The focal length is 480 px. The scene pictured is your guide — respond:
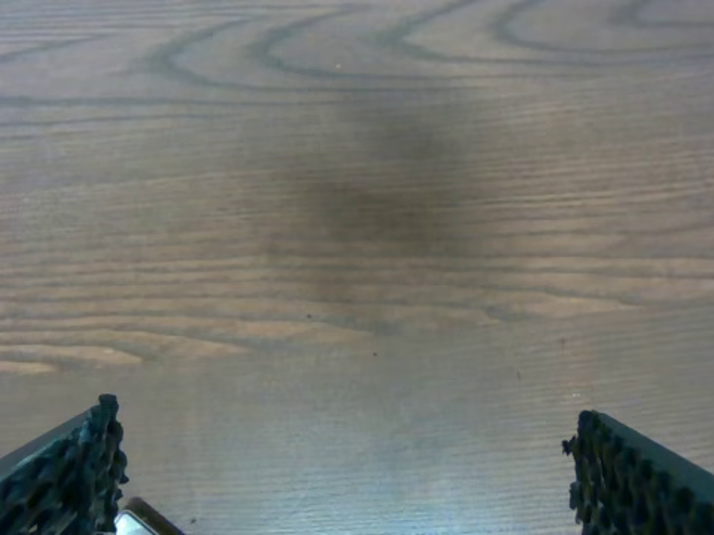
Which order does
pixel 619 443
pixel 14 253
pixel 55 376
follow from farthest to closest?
pixel 14 253
pixel 55 376
pixel 619 443

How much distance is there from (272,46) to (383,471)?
1.131 feet

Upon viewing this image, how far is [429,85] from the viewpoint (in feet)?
1.285

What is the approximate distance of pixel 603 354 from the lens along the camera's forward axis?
1.060 ft

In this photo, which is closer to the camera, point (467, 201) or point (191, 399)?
point (191, 399)

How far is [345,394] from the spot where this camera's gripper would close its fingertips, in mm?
232

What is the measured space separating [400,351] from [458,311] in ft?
0.161

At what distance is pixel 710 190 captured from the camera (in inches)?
13.98

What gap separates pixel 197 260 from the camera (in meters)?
0.354

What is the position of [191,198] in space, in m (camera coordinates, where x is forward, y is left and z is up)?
(0.369, 0.127, 0.053)

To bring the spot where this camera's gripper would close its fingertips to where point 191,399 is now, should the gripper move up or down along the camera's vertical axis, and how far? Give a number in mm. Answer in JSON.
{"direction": "down", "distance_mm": 55}

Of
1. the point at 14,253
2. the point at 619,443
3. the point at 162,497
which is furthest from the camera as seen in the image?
the point at 14,253

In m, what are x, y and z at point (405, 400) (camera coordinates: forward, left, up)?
(0.319, -0.032, -0.088)

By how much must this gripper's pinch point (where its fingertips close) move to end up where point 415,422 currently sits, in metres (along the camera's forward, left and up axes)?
(0.219, -0.039, -0.067)

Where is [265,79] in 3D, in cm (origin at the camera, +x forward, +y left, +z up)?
(39.9, 7.6, 15.6)

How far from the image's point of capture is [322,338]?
0.334 m

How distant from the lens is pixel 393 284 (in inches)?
13.49

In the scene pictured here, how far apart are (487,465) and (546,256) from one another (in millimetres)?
150

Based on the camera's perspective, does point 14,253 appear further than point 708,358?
Yes

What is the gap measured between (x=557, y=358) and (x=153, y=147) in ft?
1.116

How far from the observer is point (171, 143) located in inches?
15.13

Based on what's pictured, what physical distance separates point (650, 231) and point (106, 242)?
40.1cm

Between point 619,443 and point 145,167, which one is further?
point 145,167

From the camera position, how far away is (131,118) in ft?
1.290

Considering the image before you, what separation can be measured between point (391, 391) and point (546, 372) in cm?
10.4

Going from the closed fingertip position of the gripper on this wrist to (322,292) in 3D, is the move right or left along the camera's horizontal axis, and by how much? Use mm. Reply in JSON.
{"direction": "left", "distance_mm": 24}

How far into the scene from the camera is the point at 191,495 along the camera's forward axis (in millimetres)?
306
